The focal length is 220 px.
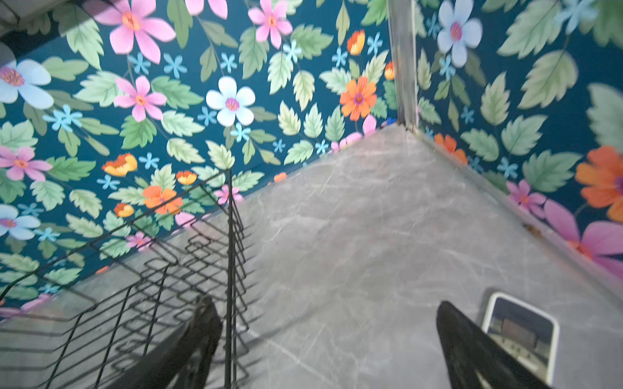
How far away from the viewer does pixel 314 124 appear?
0.495m

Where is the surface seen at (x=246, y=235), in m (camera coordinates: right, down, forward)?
(-0.160, 0.091, 0.438)

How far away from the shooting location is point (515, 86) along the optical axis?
0.275 m

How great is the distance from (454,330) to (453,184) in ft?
1.062

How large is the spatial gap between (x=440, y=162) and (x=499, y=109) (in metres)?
0.111

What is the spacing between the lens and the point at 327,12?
1.249ft

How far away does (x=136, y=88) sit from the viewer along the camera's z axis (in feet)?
1.217

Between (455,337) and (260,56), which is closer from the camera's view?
(455,337)

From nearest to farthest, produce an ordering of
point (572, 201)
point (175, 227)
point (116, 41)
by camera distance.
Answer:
point (572, 201), point (116, 41), point (175, 227)

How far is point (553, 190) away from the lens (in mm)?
287

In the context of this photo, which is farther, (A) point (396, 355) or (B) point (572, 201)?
(B) point (572, 201)

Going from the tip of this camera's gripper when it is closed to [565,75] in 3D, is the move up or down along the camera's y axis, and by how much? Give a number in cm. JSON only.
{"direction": "up", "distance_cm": 15.9}

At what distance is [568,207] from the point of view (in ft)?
0.911

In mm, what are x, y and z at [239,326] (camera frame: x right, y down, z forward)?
(-128, 193, 323)

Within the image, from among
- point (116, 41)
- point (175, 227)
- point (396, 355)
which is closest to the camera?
point (396, 355)

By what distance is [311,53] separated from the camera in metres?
0.411

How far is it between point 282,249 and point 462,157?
0.384 metres

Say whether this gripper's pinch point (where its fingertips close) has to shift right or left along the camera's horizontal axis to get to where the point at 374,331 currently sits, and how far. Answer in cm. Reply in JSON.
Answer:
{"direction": "right", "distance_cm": 6.0}

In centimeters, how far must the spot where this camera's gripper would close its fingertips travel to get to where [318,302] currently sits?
23.7

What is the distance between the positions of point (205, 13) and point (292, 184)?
1.023 feet

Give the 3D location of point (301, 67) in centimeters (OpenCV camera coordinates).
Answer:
(-4.8, -21.7, 42.1)

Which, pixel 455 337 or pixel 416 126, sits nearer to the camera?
pixel 455 337

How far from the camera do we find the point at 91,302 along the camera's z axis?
47.0 cm

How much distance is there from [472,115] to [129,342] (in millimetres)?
673

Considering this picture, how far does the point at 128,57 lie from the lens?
1.133ft

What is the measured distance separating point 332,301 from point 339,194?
18.4 centimetres

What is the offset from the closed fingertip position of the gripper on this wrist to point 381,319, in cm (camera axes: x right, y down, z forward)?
(6.9, 10.2, 17.6)
